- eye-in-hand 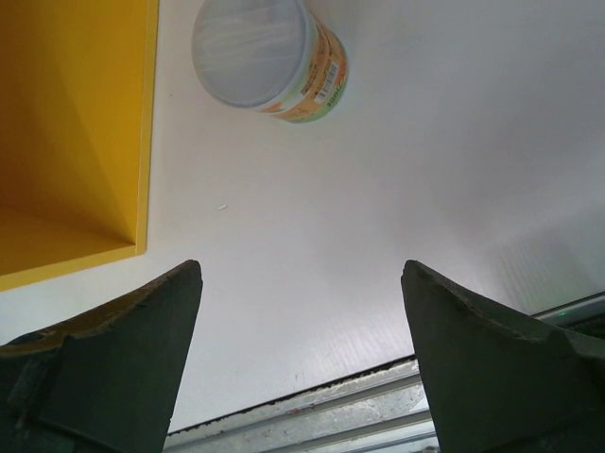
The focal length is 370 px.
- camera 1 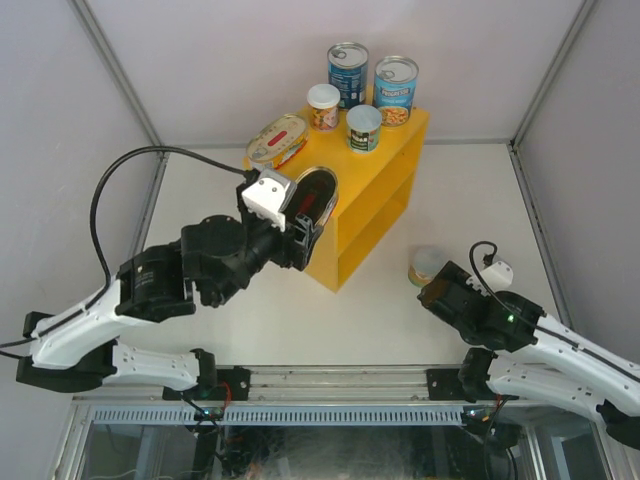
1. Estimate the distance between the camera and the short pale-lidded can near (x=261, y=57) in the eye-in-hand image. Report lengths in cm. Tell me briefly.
The depth is 20 centimetres.
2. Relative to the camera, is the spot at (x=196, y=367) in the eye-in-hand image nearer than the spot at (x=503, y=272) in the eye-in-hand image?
No
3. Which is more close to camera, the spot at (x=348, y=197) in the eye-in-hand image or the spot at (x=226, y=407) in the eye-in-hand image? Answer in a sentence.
The spot at (x=348, y=197) in the eye-in-hand image is the nearer one.
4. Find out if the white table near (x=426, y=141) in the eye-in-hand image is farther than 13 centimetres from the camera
Yes
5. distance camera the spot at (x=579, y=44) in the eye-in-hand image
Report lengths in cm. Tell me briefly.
Approximately 22 centimetres.
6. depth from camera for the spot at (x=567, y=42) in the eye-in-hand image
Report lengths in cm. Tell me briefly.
22 centimetres or so.
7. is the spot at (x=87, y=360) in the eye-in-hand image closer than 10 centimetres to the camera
Yes
